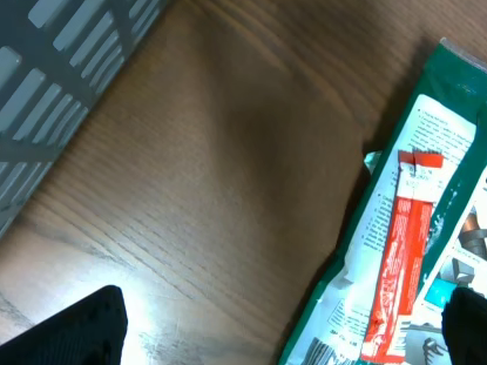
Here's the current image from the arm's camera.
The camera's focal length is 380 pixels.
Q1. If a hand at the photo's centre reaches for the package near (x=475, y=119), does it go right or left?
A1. Right

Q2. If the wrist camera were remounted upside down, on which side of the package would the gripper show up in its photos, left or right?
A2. Right

